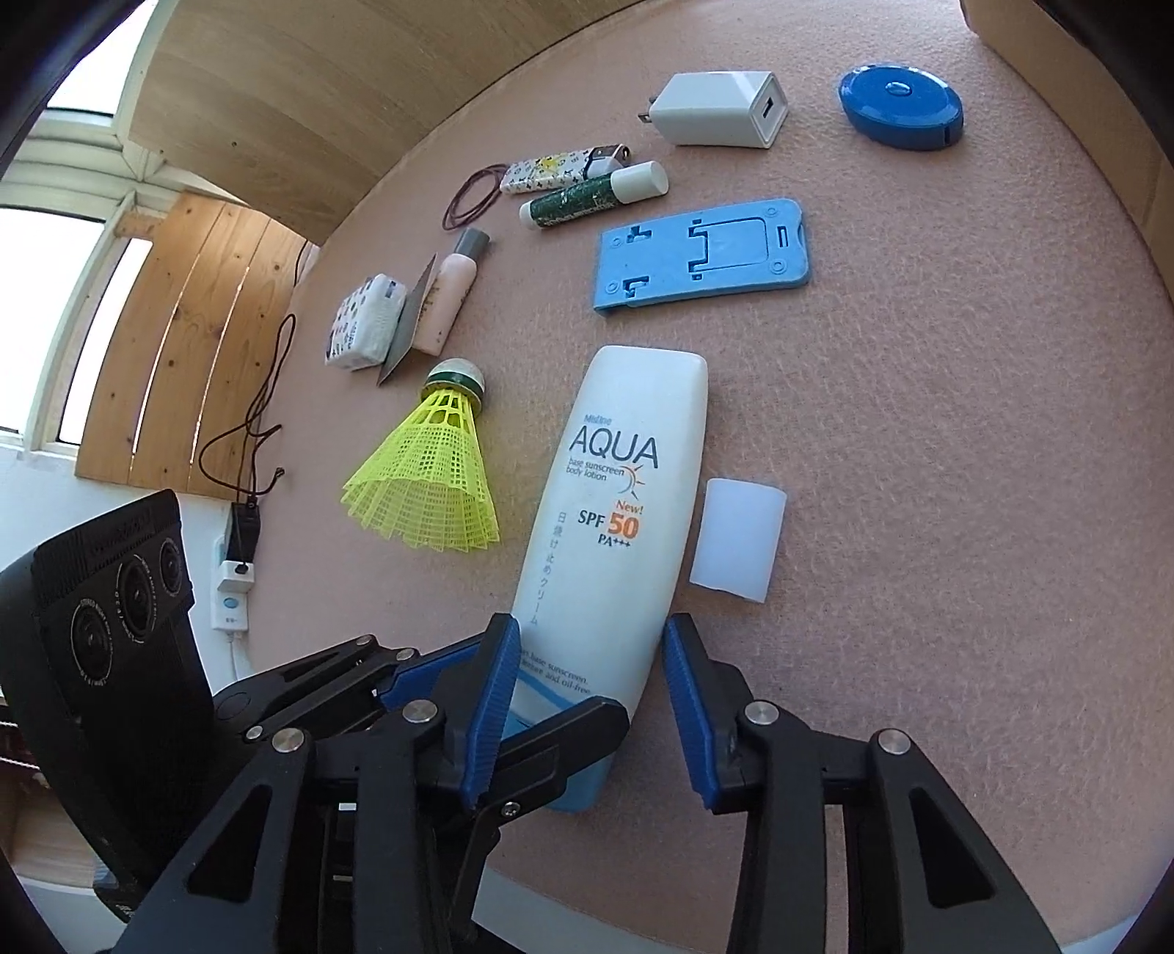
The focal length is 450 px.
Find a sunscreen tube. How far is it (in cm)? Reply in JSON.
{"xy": [601, 568], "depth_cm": 11.6}
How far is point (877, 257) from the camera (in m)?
0.099
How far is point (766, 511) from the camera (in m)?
0.108
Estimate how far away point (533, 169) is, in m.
0.184
